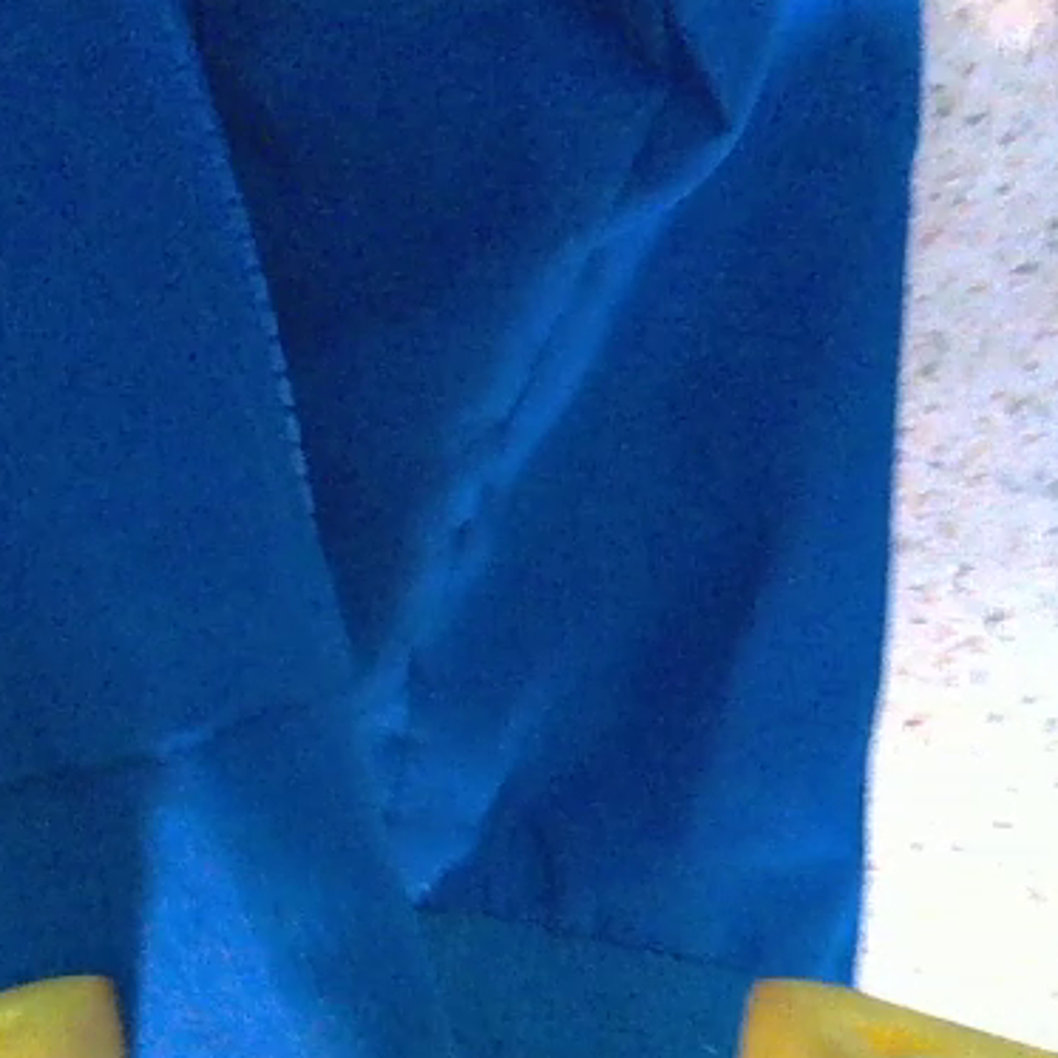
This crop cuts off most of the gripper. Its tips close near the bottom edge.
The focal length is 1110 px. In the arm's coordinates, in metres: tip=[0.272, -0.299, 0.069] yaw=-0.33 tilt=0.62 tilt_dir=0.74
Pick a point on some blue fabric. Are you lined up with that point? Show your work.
Blue fabric: pixel (361, 526)
Where the gripper would land if it went straight down: (404, 1016)
Gap right in the picture ≈ 0.002 m
Gap up in the picture ≈ 0.048 m
Picture right, in the arm's axes = (cos(yaw), sin(yaw)) = (cos(-0.33), sin(-0.33)) = (0.946, -0.324)
Picture up, in the arm's axes = (-sin(yaw), cos(yaw)) = (0.324, 0.946)
Move = gap right × picture right + gap up × picture up = 0.002 × (0.946, -0.324) + 0.048 × (0.324, 0.946) = (0.017, 0.045) m
Goal = tip + move = (0.272, -0.299) + (0.017, 0.045) = (0.289, -0.254) m
Length of the move = √(0.017² + 0.045²) = 0.048 m
Lined up (within 0.02 m)? 0.048 ≥ 0.02, so no
